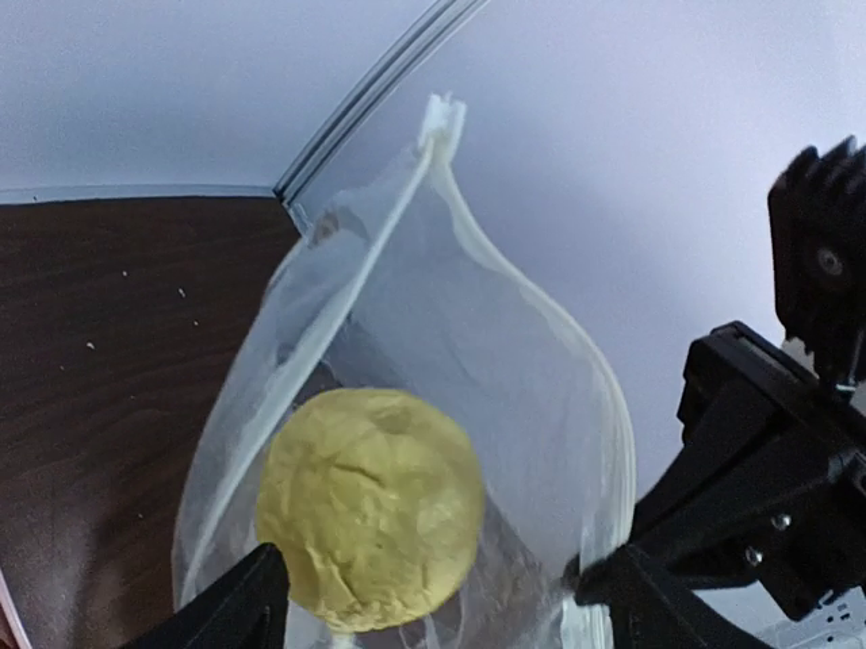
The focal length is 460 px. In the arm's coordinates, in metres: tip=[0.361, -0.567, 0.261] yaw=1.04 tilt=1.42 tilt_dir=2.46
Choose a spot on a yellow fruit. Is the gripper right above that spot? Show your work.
Yellow fruit: pixel (371, 503)
Where the gripper would land: (436, 579)
Offset right in the picture ≈ -0.019 m
Offset up in the picture ≈ 0.013 m
Picture right, in the arm's axes = (cos(yaw), sin(yaw)) = (cos(1.04), sin(1.04)) = (0.506, 0.862)
Picture up, in the arm's axes = (-sin(yaw), cos(yaw)) = (-0.862, 0.506)
Move = offset right · picture right + offset up · picture up = -0.019 · (0.506, 0.862) + 0.013 · (-0.862, 0.506) = (-0.021, -0.010) m
Goal = tip + move = (0.361, -0.567) + (-0.021, -0.010) = (0.340, -0.577) m
Distance to move = √((-0.021)² + (-0.010)²) = 0.023 m
Lined up (within 0.02 m)? 0.023 ≥ 0.02, so no
